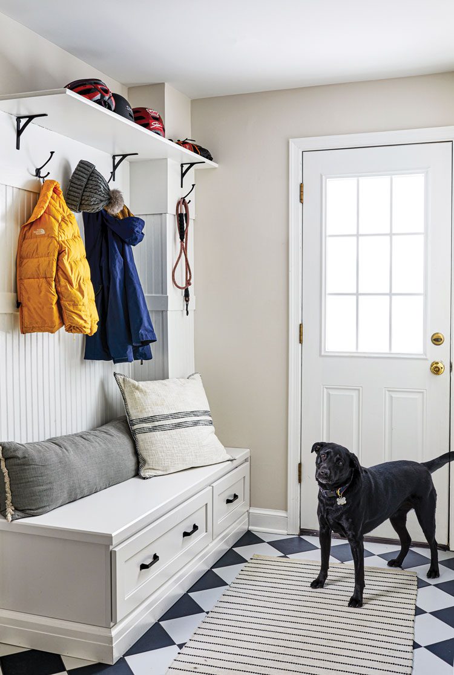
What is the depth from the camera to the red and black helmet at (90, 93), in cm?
247.5
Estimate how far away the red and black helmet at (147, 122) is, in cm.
297.7
